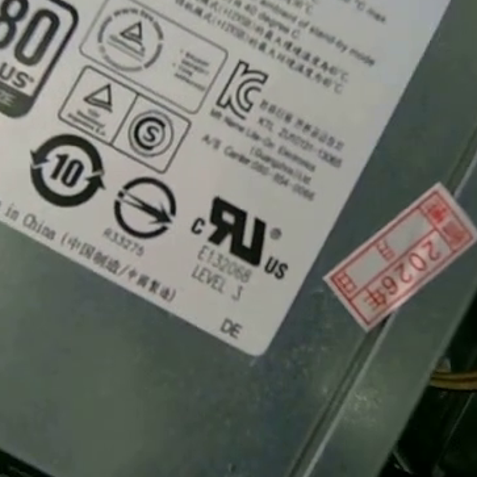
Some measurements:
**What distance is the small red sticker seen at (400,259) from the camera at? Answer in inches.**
2.0

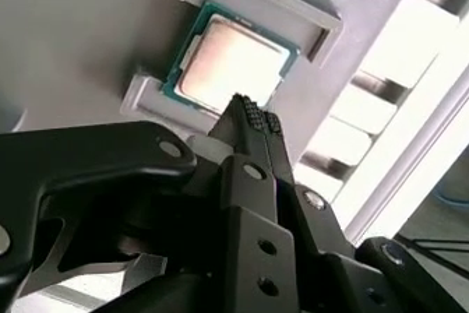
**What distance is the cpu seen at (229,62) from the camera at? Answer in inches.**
7.6

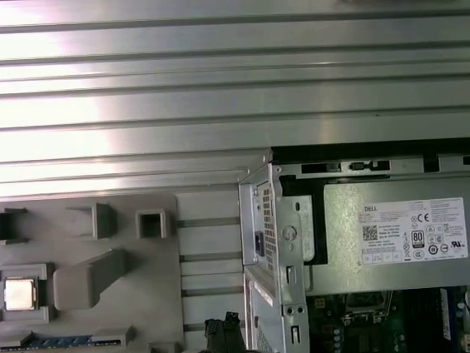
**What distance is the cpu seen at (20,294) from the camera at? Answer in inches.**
13.9

